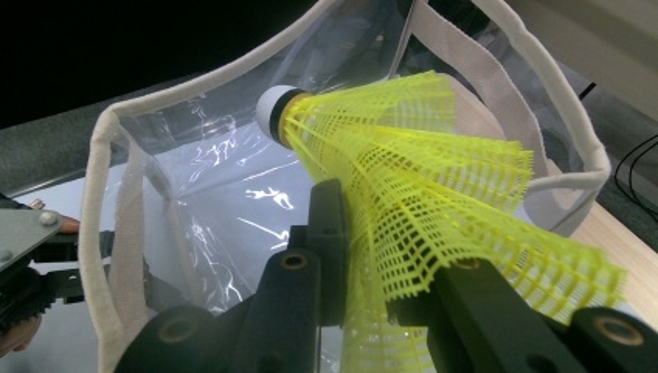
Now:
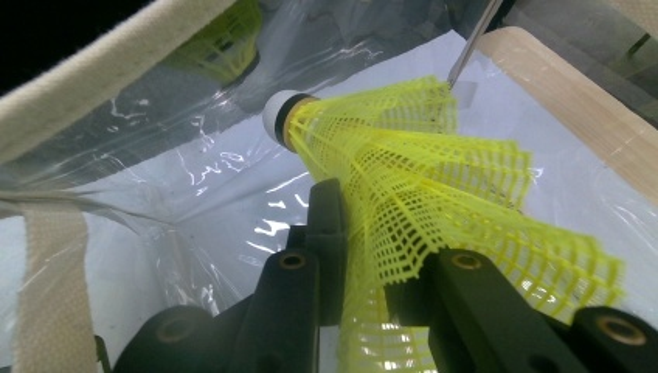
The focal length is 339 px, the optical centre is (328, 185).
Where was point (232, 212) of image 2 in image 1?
[219, 193]
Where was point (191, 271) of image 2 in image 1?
[187, 230]
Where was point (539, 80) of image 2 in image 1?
[457, 112]
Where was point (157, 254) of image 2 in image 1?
[162, 219]
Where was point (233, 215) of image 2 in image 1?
[220, 195]
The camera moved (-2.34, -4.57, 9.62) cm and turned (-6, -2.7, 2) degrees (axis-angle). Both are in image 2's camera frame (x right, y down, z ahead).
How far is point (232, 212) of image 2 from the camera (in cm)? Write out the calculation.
Match in image 1: (219, 193)
Lens distortion: small
Corrected for the turn = (219, 193) rotated by (6, 2.7, -2) degrees = (236, 161)
Disparity in y = 161 - 212 = -51 px
Pixels from centre = 161 - 185 = -24 px
Depth = (focal length * move down - pixels from centre * move ahead) / disparity = (339 * (-4.57) - (-24) * 9.62) / (-51) = (-1549.23 - (-230.88)) / (-51) = -1318.35 / (-51) = 25.8 cm
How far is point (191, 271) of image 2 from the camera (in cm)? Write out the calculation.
Match in image 1: (187, 230)
Lens distortion: small
Corrected for the turn = (187, 230) rotated by (6, 2.7, -2) degrees = (208, 198)
Disparity in y = 198 - 271 = -73 px
Pixels from centre = 198 - 185 = 13 px
Depth = (focal length * move down - pixels from centre * move ahead) / disparity = (339 * (-4.57) - 13 * 9.62) / (-73) = (-1549.23 - 125.06) / (-73) = -1674.29 / (-73) = 22.9 cm
